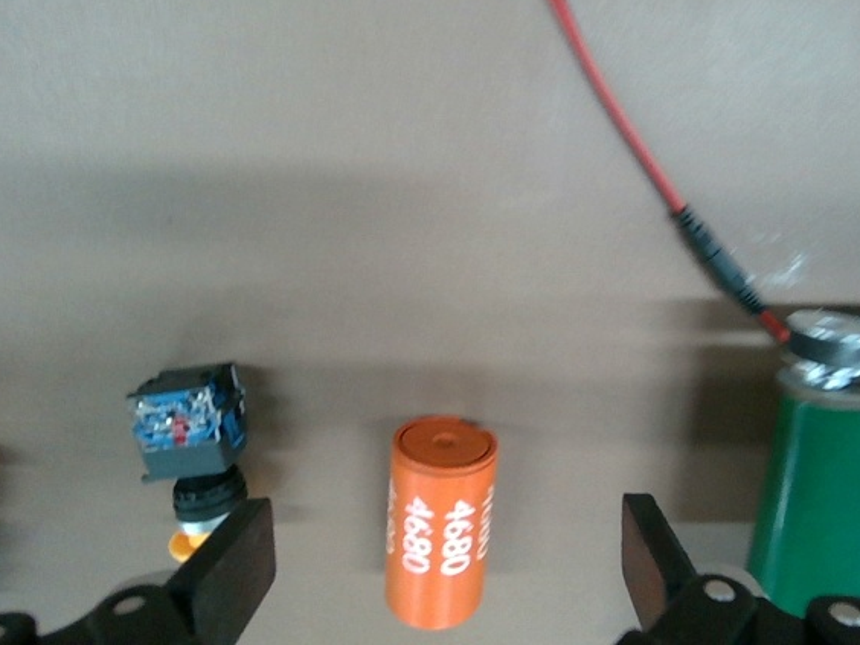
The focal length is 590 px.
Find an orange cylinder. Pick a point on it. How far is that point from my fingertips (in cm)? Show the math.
Where the fingertips would meet: at (451, 509), depth ≈ 16.4 cm
Orange cylinder: at (444, 458), depth ≈ 24.5 cm
Ahead = object depth - fingertip depth = 24.5 - 16.4 = 8.1 cm
Right of the fingertips ≈ -0.8 cm
Down from the fingertips ≈ 0.9 cm
Distance = √(ahead² + right² + down²) = √(8.1² + (-0.8)² + 0.9²) = 8.2 cm
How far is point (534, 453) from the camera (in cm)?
28.3
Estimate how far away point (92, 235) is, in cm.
24.4
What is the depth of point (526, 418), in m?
0.278
